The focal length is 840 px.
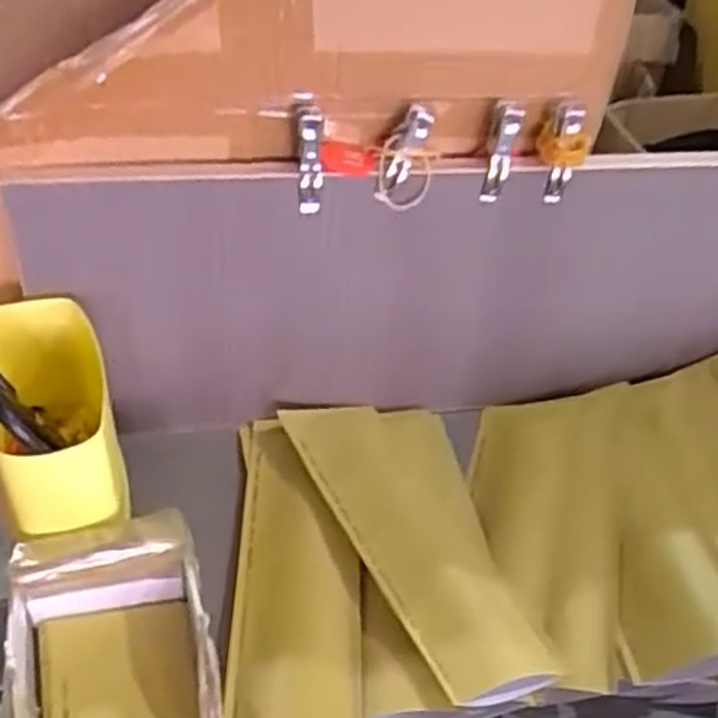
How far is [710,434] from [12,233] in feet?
1.60

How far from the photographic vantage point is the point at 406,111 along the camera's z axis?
555mm

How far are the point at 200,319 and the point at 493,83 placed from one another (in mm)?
246

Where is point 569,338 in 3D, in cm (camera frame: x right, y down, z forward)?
(16.1, -1.2, 65.3)

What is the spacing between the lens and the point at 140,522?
0.48 meters

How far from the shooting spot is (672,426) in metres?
0.61

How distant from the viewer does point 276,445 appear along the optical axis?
62.3cm

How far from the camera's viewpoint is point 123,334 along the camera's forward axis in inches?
23.66

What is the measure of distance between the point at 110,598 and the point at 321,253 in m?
0.26

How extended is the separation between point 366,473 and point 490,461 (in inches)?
4.16

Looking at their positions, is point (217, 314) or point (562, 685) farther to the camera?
point (217, 314)

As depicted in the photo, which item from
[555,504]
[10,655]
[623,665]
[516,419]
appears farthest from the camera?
[516,419]

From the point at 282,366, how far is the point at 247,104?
6.92 inches

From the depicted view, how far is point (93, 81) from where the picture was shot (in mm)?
505

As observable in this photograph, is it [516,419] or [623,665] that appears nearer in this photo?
[623,665]

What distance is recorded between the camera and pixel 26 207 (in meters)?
0.54

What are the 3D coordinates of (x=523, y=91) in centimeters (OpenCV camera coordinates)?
(10.7, -16.9, 58.2)

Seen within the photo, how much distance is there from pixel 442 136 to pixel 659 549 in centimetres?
30.2

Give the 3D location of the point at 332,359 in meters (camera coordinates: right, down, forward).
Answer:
(-0.019, 0.003, 0.628)

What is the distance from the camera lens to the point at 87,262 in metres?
0.56

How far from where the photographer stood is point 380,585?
487 mm

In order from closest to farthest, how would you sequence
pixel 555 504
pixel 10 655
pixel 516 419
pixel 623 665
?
pixel 10 655 → pixel 623 665 → pixel 555 504 → pixel 516 419
